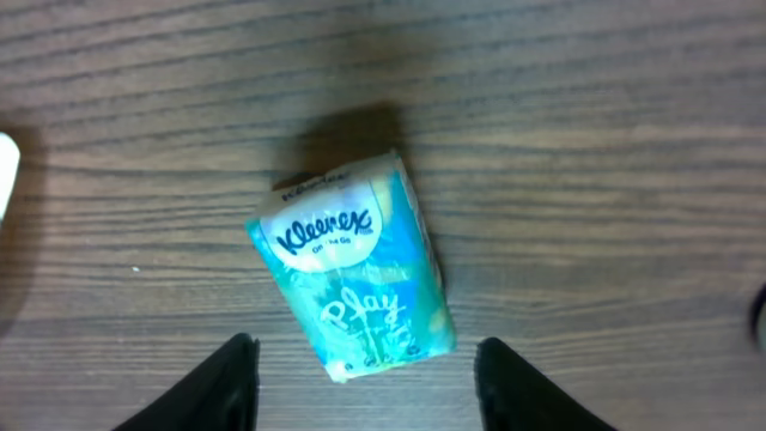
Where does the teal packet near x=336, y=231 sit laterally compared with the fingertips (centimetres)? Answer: Roughly 1.3 centimetres left.
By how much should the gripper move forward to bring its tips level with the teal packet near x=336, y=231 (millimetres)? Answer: Close to 34 millimetres.
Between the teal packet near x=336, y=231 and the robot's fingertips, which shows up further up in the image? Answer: The teal packet near x=336, y=231 is further up in the image.
